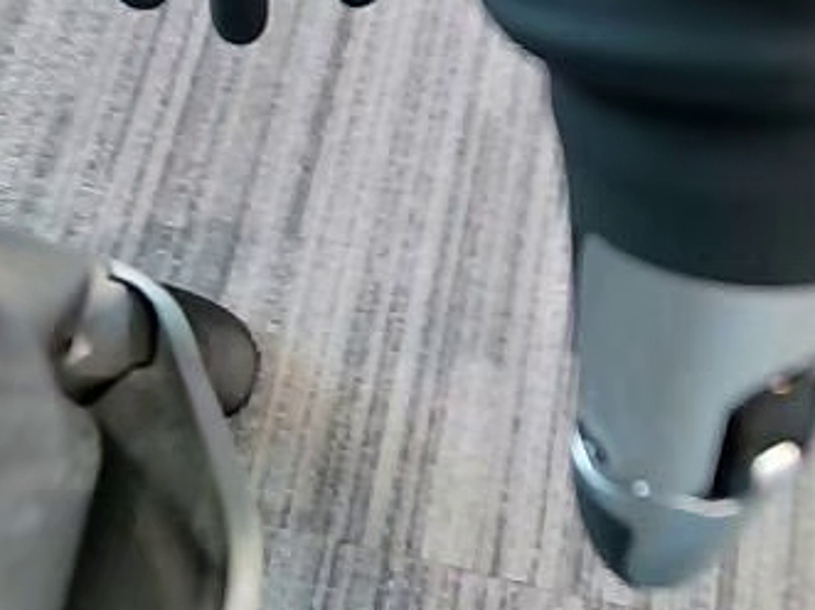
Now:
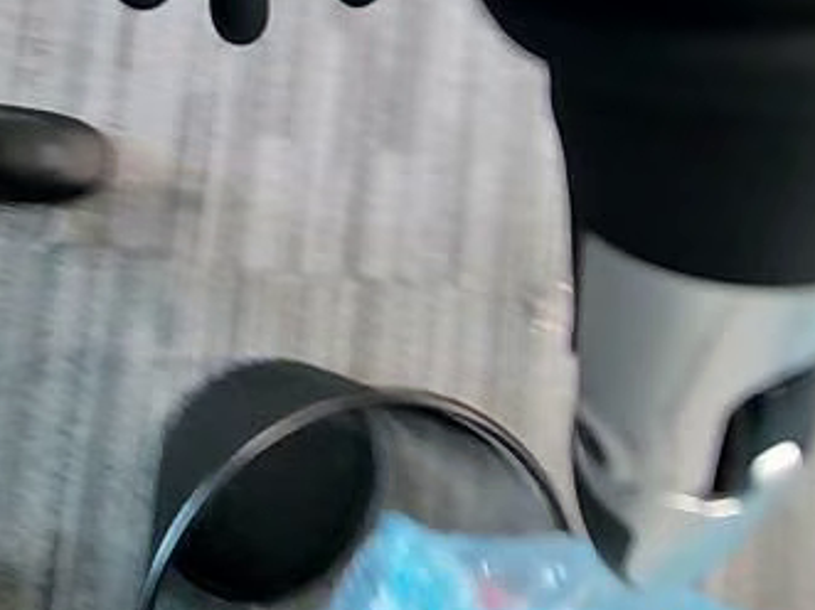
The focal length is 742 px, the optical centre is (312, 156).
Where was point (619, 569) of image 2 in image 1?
on the gripper
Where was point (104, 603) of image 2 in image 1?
out of view
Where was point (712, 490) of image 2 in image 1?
on the gripper
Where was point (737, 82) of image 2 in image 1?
on the gripper
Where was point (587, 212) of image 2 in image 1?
on the gripper
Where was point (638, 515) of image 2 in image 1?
on the gripper
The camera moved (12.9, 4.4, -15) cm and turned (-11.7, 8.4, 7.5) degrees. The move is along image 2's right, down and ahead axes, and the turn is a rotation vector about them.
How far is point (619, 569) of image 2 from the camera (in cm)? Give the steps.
Match in image 1: it moves with the camera, so can't triangulate
Depth by eye ~ 7.3 cm
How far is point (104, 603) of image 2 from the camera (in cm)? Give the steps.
Match in image 1: out of view, so can't triangulate
Depth by eye ~ 52.5 cm
